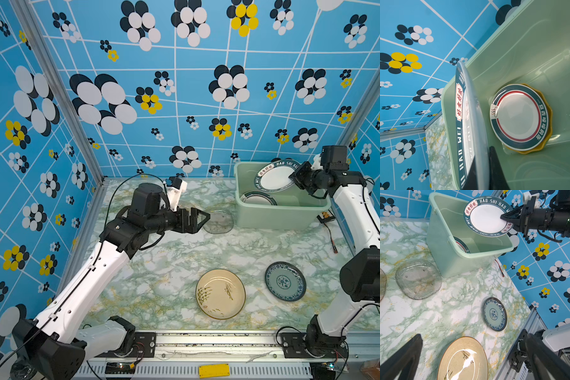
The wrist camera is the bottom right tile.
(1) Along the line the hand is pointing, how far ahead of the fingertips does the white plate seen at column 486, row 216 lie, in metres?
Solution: 0.379 metres
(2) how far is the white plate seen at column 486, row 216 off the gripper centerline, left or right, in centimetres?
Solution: right by 5.1 centimetres
